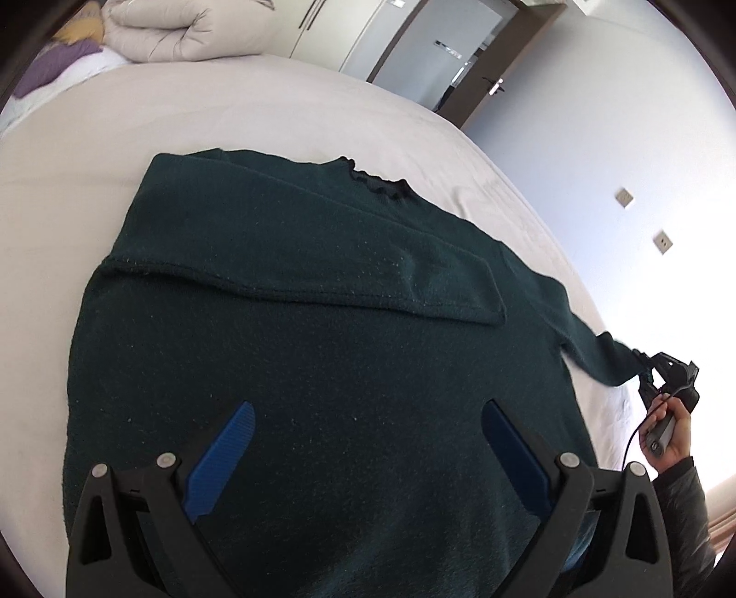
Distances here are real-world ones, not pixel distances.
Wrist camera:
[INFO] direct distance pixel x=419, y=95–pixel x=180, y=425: 146.1 in.
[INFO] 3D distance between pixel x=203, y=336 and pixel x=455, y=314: 7.4 in.
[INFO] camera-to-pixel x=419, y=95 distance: 100.1 in.
